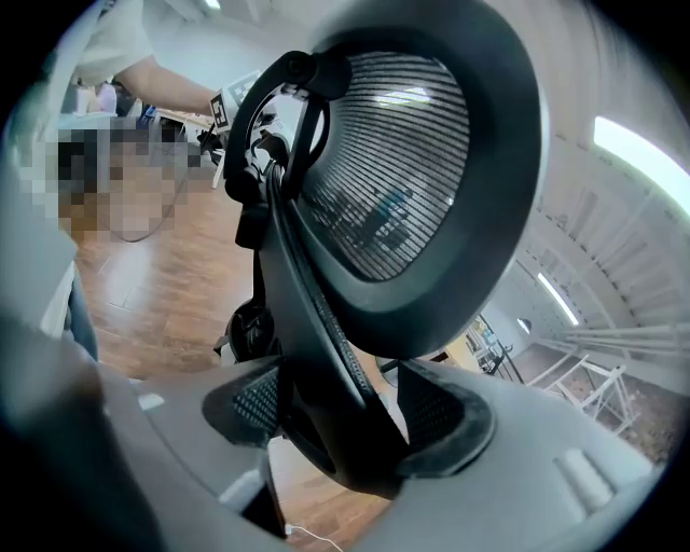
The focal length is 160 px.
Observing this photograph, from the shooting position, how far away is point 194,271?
1.00 meters

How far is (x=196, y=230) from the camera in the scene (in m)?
1.22

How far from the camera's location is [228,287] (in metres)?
1.15
